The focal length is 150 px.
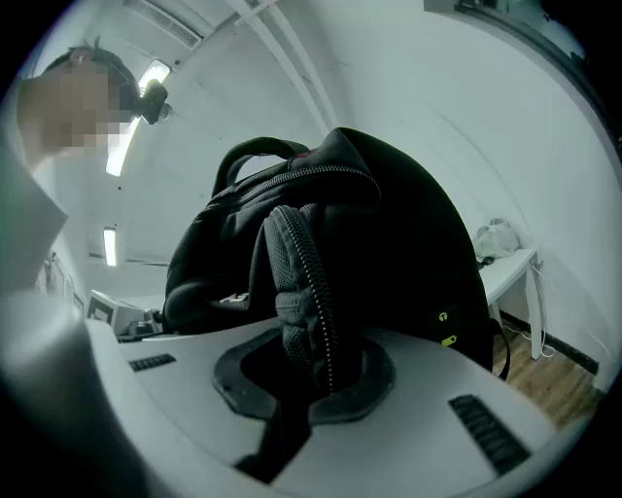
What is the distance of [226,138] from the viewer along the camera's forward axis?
162.4 centimetres

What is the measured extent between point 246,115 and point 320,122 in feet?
3.268

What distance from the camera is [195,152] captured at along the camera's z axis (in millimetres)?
1542

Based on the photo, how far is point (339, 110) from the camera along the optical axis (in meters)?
1.665

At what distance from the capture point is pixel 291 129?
194.0 cm

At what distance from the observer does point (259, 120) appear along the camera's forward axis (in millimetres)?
1606

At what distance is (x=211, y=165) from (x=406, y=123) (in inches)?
100.07

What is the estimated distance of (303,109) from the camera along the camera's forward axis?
168.9 centimetres

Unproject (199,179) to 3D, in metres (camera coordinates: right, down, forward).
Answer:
(-1.826, -1.088, 1.941)

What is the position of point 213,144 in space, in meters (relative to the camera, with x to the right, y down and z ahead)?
(-1.378, -1.428, 1.592)

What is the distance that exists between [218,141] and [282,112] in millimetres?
989

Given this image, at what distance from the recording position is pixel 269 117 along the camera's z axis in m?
1.625

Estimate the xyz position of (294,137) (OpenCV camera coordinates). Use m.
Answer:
(-0.270, -1.789, 2.098)

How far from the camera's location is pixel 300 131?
6.685ft

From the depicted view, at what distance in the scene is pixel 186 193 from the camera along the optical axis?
198.9cm
